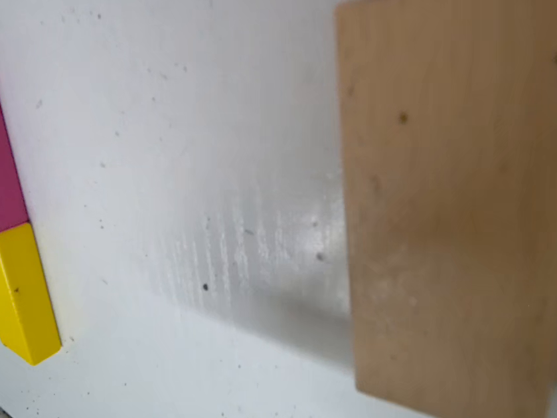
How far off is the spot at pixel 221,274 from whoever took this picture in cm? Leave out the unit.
10.6

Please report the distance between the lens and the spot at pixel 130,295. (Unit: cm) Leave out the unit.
13.0

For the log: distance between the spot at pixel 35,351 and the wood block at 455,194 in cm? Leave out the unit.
16.9

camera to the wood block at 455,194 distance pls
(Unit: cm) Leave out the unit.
6.2

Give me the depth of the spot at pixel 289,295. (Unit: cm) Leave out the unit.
9.6

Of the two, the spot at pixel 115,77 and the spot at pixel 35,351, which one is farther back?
spot at pixel 35,351

